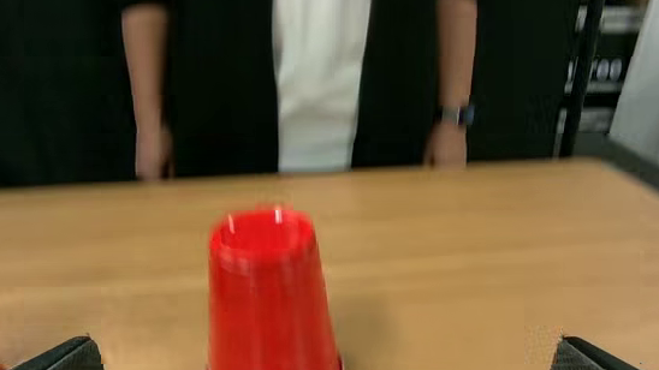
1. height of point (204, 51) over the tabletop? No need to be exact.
17 cm
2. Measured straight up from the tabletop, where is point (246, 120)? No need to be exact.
7 cm
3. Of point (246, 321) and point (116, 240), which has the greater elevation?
Point (246, 321)
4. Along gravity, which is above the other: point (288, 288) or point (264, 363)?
Point (288, 288)
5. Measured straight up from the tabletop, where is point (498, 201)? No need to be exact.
0 cm
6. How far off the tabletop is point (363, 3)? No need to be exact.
22 cm
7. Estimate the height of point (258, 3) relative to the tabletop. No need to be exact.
22 cm
